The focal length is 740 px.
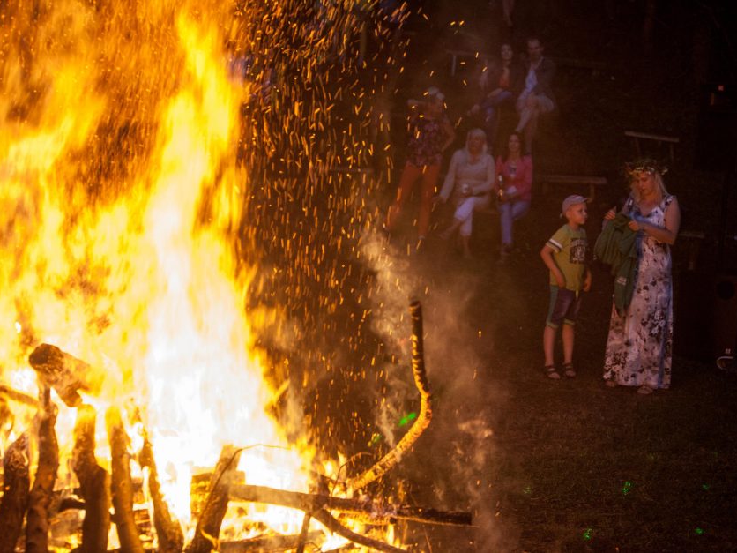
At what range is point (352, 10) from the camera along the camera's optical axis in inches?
658

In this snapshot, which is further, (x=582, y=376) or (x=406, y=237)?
(x=406, y=237)

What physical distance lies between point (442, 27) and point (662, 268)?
10.7 meters

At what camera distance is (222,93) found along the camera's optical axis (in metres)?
6.76

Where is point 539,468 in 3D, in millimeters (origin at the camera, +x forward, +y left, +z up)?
(6000, -1372, -1547)

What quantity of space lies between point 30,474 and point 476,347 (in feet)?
21.3

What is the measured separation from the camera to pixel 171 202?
241 inches

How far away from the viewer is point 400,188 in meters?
12.5

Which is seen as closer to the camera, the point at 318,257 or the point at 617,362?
the point at 617,362

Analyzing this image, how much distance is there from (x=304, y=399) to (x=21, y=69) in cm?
552

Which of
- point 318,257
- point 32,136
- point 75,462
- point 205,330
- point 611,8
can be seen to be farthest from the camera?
point 611,8

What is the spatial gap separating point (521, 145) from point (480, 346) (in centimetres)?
543

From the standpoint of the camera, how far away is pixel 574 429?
698cm

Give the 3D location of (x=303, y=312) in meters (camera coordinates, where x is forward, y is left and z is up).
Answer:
(9.51, 0.83, -0.46)

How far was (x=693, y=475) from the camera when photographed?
6.07m

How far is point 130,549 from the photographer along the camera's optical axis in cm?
328

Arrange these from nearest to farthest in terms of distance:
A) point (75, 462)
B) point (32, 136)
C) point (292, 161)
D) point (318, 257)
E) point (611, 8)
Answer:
point (75, 462), point (32, 136), point (318, 257), point (292, 161), point (611, 8)

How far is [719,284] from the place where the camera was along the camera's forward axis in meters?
9.49

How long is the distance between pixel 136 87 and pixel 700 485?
7.84 meters

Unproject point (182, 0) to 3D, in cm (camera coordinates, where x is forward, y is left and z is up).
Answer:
(673, 170, 252)

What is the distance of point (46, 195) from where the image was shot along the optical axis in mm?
7412

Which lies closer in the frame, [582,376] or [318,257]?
[582,376]

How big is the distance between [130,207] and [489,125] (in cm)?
896
